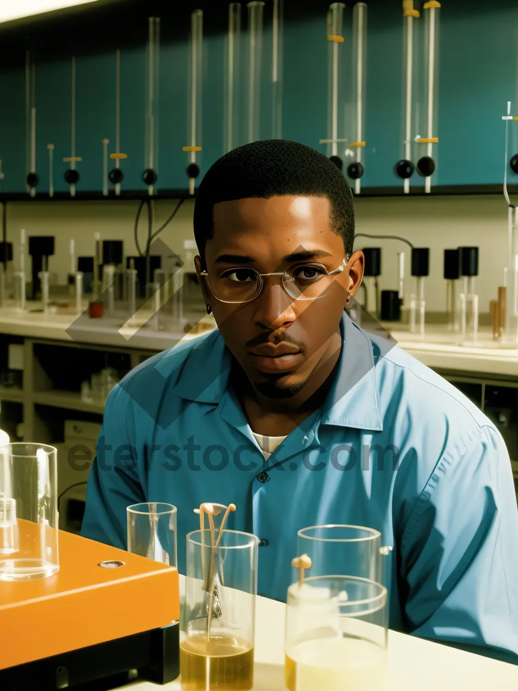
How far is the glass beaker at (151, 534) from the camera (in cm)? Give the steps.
Edges: (154, 502), (155, 560)
Physical size: about 6.2 cm
Size in pixels = sqrt((155 - 154)^2 + (560 - 502)^2) = 58 px
Focal length: about 890 px
Depth = focal length * physical size / size in pixels = 890 * 6.2 / 58 = 95.1 cm
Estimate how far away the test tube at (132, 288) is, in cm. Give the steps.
Edges: (131, 266), (131, 315)
Physical size: about 19.9 cm
Size in pixels = 315 - 266 = 49 px
Depth = focal length * physical size / size in pixels = 890 * 19.9 / 49 = 361.4 cm
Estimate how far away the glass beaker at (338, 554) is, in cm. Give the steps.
Edges: (296, 541), (390, 551)
Physical size: about 7.7 cm
Size in pixels = sqrt((390 - 296)^2 + (551 - 541)^2) = 95 px
Depth = focal length * physical size / size in pixels = 890 * 7.7 / 95 = 72.1 cm
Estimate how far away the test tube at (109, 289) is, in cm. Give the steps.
Edges: (111, 264), (109, 313)
Physical size: about 21.1 cm
Size in pixels = sqrt((111 - 109)^2 + (313 - 264)^2) = 49 px
Depth = focal length * physical size / size in pixels = 890 * 21.1 / 49 = 383.2 cm
